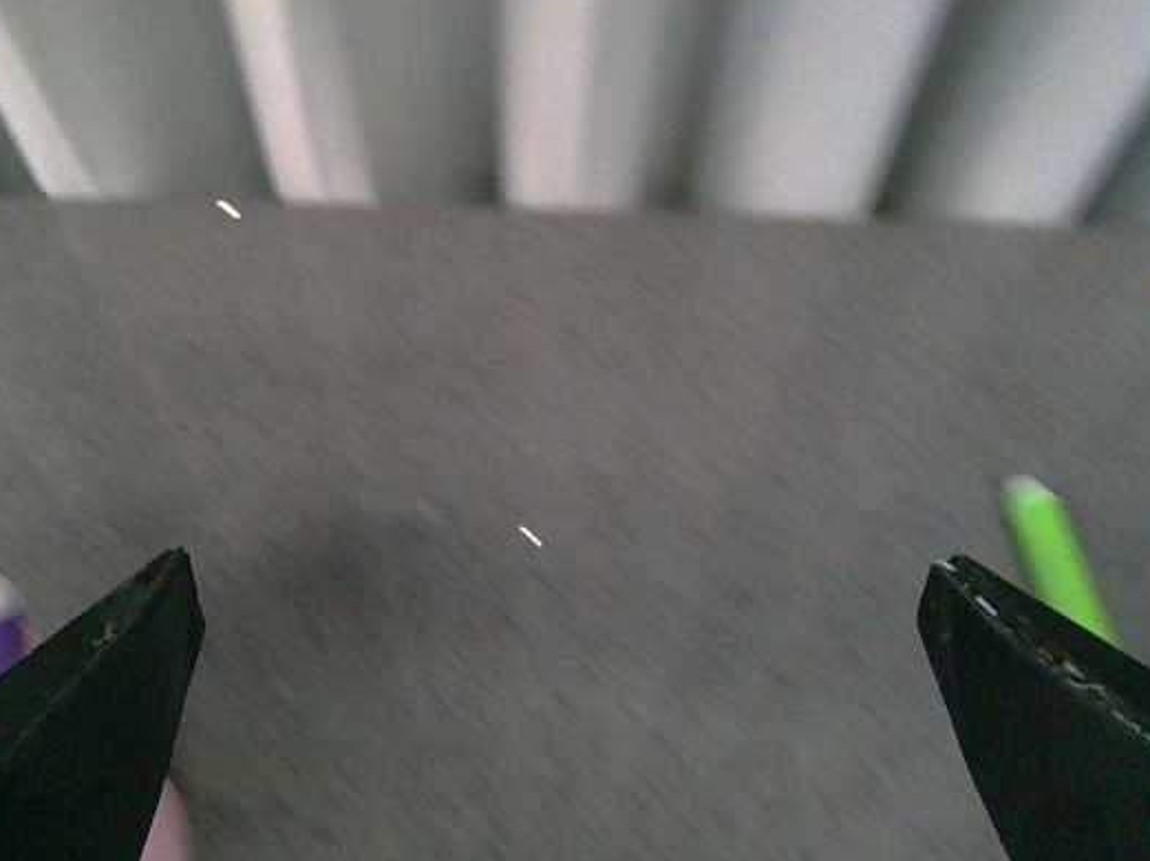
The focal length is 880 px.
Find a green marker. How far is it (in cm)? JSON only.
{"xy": [1047, 539], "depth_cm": 31.3}
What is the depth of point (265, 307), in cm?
41.7
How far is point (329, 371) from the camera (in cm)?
39.0
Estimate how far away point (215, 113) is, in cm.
47.6
